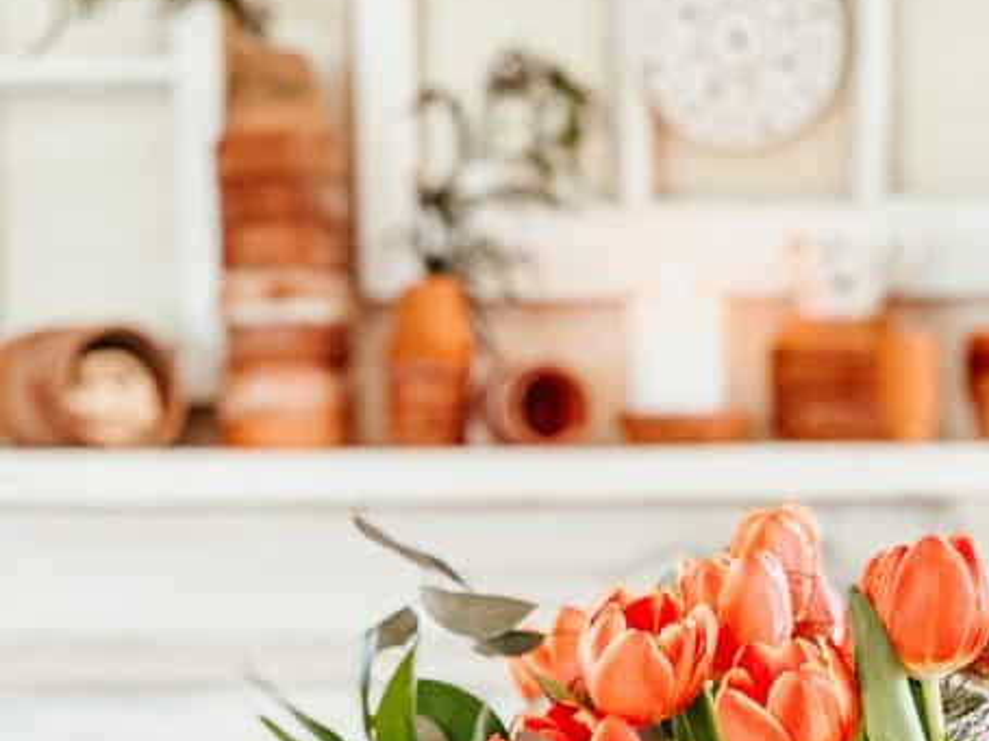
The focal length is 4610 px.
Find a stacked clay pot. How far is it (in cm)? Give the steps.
Position in the image: (285, 257)
Edges: (272, 46), (294, 444)
Size in pixels = √((294 - 272)² + (444 - 46)²) = 399 px
Actual size ≈ 31.7 cm
Distance = focal length · actual size / size in pixels = 4610 · 31.7 / 399 = 366.3 cm
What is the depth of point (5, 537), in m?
3.804
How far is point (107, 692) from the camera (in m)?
3.804
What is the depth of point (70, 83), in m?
3.811
